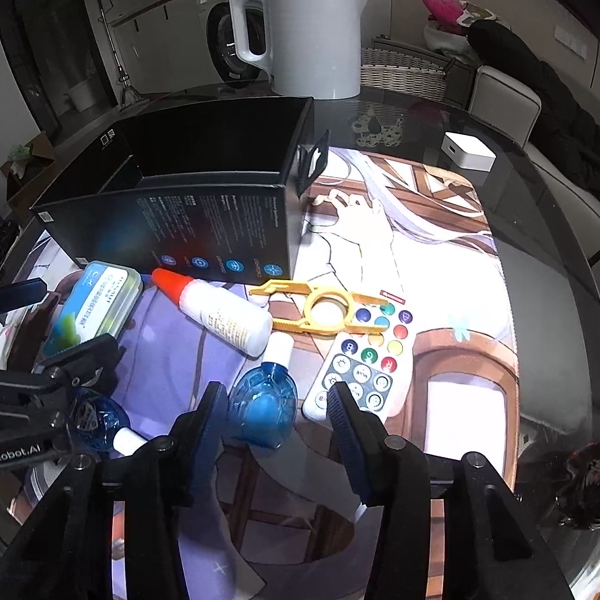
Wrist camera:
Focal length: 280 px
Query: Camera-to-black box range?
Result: 107 millimetres
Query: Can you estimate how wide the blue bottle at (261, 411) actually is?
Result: 26 millimetres
